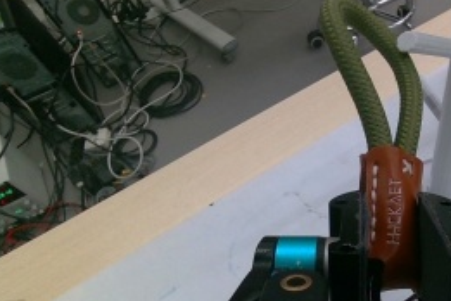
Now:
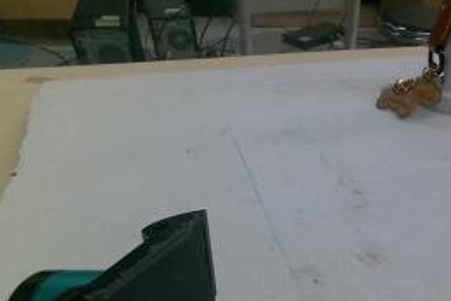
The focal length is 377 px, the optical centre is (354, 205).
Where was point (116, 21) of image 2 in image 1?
out of view
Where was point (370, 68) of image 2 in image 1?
[335, 156]
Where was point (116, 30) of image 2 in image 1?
[3, 33]
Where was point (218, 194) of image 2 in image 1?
out of view
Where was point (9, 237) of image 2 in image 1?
out of view
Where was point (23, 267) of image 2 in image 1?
out of view
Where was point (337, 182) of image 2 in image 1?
out of view
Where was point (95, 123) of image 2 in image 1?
out of view
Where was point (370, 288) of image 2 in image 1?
out of view
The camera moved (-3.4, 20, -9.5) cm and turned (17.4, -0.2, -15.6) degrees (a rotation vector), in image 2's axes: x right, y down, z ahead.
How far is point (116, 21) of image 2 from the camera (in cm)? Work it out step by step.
Match in image 1: out of view, so can't triangulate
Depth by eye ≈ 123.7 cm
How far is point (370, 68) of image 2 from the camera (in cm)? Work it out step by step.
Match in image 1: (335, 156)
Lens distortion: small
Corrected for the turn = (335, 156) rotated by (-17.4, 0.2, 15.6) degrees = (335, 267)
Shift in y = 267 - 68 = 199 px
Pixels from centre = 267 - 205 = 62 px
Depth = (focal length * move down - pixels from centre * move ahead) / shift = (377 * 20 - 62 * (-9.5)) / 199 = (7540 - (-589)) / 199 = 8129 / 199 = 40.8 cm
